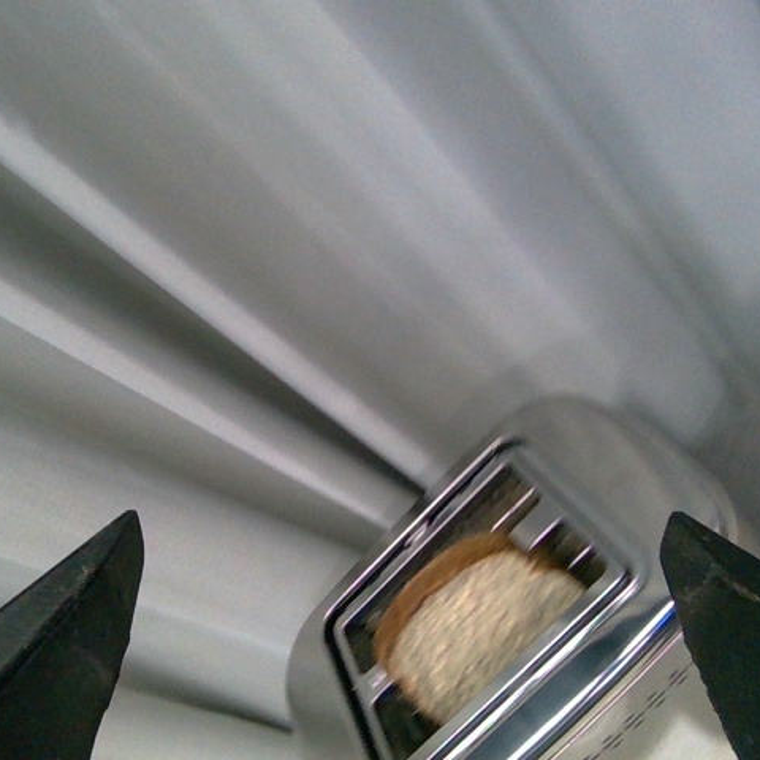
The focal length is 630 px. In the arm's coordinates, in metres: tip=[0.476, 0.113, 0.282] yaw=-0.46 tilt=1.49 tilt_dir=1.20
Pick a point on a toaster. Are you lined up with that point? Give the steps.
Toaster: at (542, 634)
Spot straight below the gripper: right of the image
Gap right in the image: about -0.070 m
Gap up in the image: about 0.095 m
Image right, in the arm's axes = (cos(yaw), sin(yaw)) = (cos(-0.46), sin(-0.46)) = (0.896, -0.444)
Image up, in the arm's axes = (-sin(yaw), cos(yaw)) = (0.444, 0.896)
Move = gap right * image right + gap up * image up = -0.070 * (0.896, -0.444) + 0.095 * (0.444, 0.896) = (-0.021, 0.116) m
New position = tip + move = (0.476, 0.113) + (-0.021, 0.116) = (0.455, 0.229) m
Distance to move = sqrt((-0.021)^2 + 0.116^2) = 0.118 m
Lined up (within 0.02 m)? 0.118 >= 0.02, so no
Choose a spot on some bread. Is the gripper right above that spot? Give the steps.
Bread: at (477, 624)
Spot straight below the gripper: right of the image
Gap right in the image: about -0.096 m
Gap up in the image: about 0.106 m
Image right, in the arm's axes = (cos(yaw), sin(yaw)) = (cos(-0.46), sin(-0.46)) = (0.896, -0.444)
Image up, in the arm's axes = (-sin(yaw), cos(yaw)) = (0.444, 0.896)
Move = gap right * image right + gap up * image up = -0.096 * (0.896, -0.444) + 0.106 * (0.444, 0.896) = (-0.039, 0.138) m
New position = tip + move = (0.476, 0.113) + (-0.039, 0.138) = (0.437, 0.251) m
Distance to move = sqrt((-0.039)^2 + 0.138^2) = 0.143 m
Lined up (within 0.02 m)? 0.143 >= 0.02, so no
